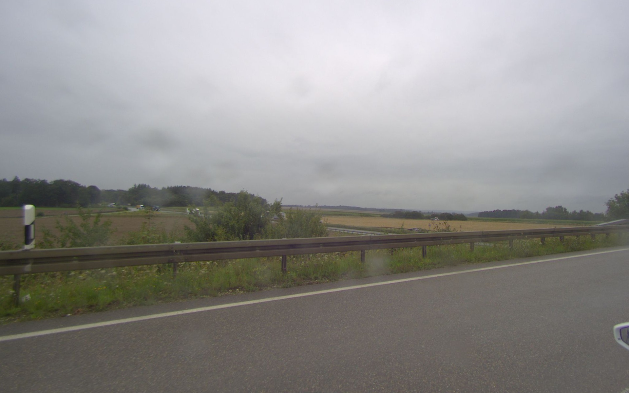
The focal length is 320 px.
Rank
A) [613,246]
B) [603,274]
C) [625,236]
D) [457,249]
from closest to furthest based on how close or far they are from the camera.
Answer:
1. [603,274]
2. [457,249]
3. [613,246]
4. [625,236]

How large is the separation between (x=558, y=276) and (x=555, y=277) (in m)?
0.25

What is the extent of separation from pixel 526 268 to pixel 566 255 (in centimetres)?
271

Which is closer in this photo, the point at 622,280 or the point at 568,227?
the point at 622,280

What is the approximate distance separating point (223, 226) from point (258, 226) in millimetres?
1214

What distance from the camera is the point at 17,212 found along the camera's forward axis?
4.14 metres

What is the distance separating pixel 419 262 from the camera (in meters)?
7.58

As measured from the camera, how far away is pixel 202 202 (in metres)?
11.9

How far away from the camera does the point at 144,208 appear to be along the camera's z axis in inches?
286

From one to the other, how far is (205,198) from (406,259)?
304 inches

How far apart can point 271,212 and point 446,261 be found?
6.04m

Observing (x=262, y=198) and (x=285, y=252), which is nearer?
(x=285, y=252)

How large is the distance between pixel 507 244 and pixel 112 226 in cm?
1365

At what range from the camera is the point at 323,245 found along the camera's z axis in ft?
21.1

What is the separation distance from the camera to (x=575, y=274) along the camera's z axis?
22.1 feet

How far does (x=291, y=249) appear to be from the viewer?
6018 mm

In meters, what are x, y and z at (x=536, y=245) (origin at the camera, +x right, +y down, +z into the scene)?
(7.11, 1.44, 10.43)

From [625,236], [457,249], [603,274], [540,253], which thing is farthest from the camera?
[625,236]

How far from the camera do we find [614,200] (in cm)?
2818

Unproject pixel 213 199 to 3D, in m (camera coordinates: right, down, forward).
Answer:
(-3.68, 0.02, 11.52)

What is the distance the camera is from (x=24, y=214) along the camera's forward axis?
166 inches

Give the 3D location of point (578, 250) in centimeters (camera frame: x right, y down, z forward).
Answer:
(818, 156, 1010)

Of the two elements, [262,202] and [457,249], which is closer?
[457,249]
